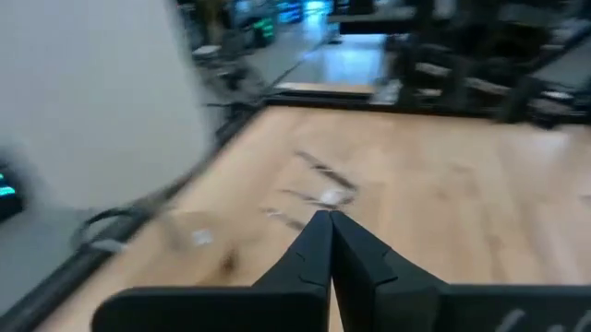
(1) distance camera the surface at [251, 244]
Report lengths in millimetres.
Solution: 422 mm
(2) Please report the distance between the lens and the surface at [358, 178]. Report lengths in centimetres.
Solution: 52.5 cm
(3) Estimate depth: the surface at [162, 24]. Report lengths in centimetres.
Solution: 22.3 cm
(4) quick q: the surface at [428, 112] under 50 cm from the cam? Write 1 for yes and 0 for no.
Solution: 0
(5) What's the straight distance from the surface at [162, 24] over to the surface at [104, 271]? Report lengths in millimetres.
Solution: 340 mm
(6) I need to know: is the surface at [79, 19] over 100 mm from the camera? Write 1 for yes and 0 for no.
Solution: 1
